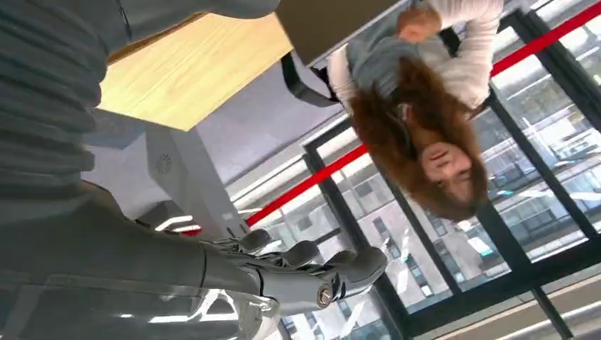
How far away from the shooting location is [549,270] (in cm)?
260.5

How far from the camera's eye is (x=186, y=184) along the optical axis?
50.92 inches

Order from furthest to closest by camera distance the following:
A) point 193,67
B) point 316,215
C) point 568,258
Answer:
point 316,215 > point 568,258 > point 193,67

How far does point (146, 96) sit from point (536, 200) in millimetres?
3265

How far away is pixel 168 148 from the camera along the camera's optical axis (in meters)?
1.327

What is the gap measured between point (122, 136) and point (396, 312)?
2885 mm

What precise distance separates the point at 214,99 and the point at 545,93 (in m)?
3.234

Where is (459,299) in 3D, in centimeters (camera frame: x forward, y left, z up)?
(284.8, -148.6, -119.9)

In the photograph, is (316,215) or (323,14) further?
(316,215)

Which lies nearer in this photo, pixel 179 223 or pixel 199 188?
pixel 199 188

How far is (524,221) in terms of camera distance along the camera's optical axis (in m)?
2.755

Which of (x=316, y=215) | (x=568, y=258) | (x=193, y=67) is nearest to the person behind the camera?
(x=193, y=67)

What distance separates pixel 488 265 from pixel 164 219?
3.084 meters

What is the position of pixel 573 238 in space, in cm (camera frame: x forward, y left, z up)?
(260.7, -234.2, -57.0)

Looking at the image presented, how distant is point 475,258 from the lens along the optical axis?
9.496 feet

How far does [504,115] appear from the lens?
286.1 centimetres

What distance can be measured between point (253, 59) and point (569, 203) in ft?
10.444

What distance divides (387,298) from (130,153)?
2700 mm

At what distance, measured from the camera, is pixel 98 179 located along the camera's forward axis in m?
2.094

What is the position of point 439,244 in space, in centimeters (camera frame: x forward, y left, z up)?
(303.2, -137.1, -72.2)

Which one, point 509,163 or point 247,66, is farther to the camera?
point 509,163

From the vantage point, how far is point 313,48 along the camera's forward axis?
0.923 ft

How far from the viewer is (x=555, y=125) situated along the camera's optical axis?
106.72 inches
